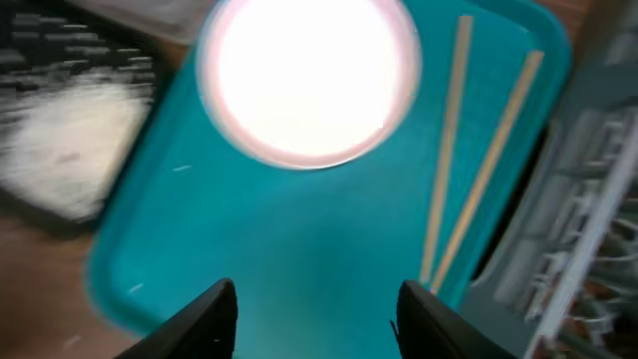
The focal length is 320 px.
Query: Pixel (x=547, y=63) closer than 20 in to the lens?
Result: yes
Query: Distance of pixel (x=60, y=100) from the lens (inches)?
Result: Depth: 12 in.
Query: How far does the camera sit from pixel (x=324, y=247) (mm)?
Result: It's roughly 286 mm from the lens.
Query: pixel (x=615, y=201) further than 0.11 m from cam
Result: yes
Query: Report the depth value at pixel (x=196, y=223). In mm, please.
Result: The depth is 294 mm.
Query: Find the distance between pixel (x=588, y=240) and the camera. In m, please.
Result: The camera is 0.18 m from pixel (x=588, y=240).
